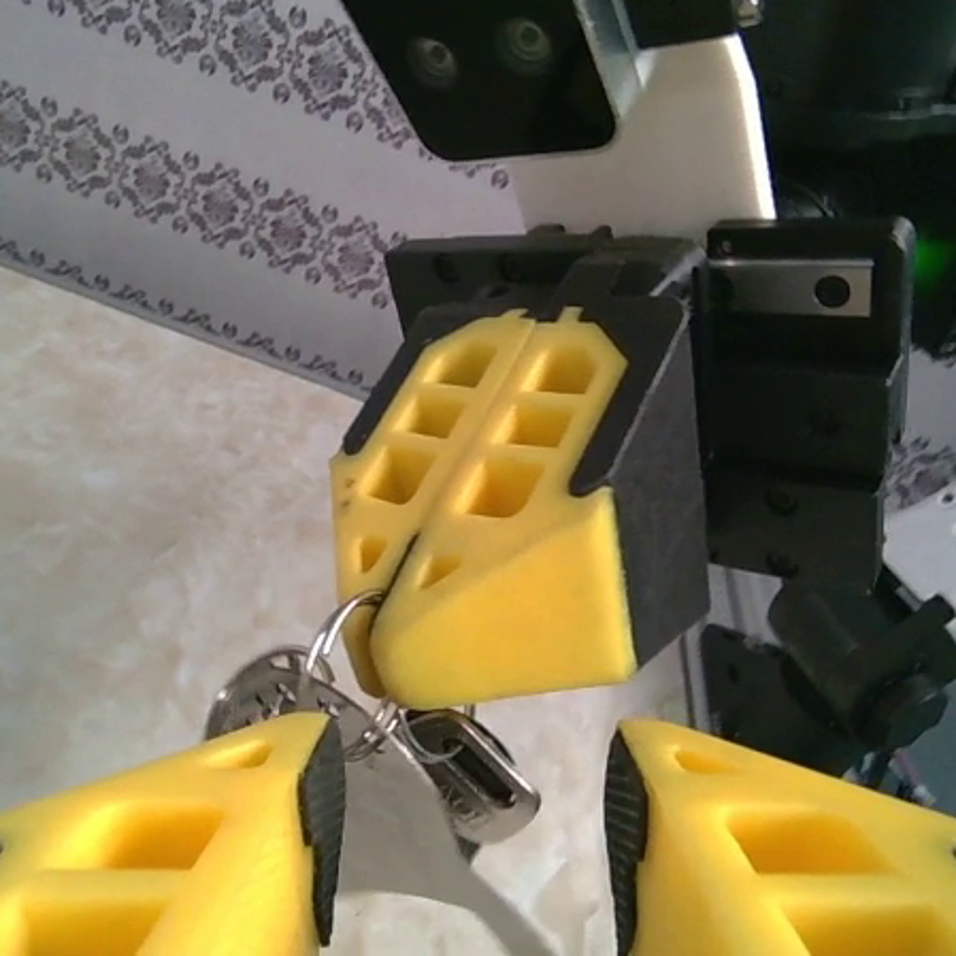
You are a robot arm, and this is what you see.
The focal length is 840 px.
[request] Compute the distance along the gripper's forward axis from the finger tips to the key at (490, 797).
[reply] 2.3 centimetres
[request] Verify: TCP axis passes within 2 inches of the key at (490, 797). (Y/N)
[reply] Y
